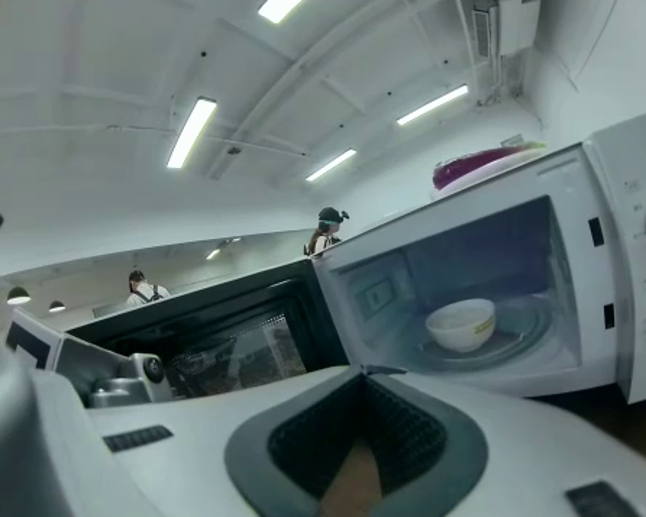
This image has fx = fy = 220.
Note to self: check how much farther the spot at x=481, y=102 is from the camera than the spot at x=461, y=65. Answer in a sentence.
It's 1.7 feet farther away.
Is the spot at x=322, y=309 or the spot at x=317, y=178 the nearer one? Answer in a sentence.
It's the spot at x=322, y=309.
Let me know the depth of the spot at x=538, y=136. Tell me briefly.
7.6 feet or so.
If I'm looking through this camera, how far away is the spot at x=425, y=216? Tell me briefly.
Roughly 0.7 feet.
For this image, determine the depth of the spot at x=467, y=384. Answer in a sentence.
That's 0.7 feet.
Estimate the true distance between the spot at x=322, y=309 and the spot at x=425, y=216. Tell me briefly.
Around 0.6 feet.
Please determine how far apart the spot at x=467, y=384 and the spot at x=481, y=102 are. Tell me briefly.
15.8 feet
